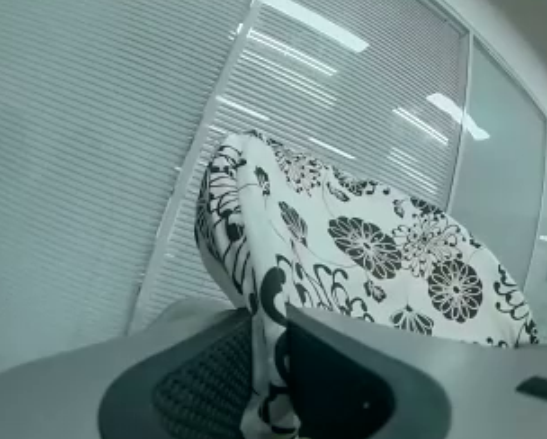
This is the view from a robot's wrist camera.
### Please tell me whether pixel <269, 376> or pixel <373, 126> is farther from the camera.
[1] pixel <269, 376>
[2] pixel <373, 126>
2

### Please tell me whether pixel <175, 193> or pixel <218, 362> is farther from the camera.
[1] pixel <175, 193>
[2] pixel <218, 362>
1

### Please tell me whether pixel <308, 346> or pixel <89, 85> is farther from the camera.
[1] pixel <89, 85>
[2] pixel <308, 346>
1

### Find the real distance, not the image one, between pixel <373, 126> and pixel <269, 376>.
[1] 22 cm
[2] 42 cm
2

### How much distance separates the camera from pixel <99, 85>?
[1] 274 cm
[2] 28 cm
[3] 128 cm
[4] 59 cm
2

### how far is pixel <218, 362> from pixel <99, 85> in real life
[1] 17 cm
[2] 8 cm
[3] 36 cm
3

### What's the length of the vector from pixel <308, 346> to pixel <175, 193>?
[1] 47 cm
[2] 12 cm
[3] 19 cm
[4] 30 cm
4

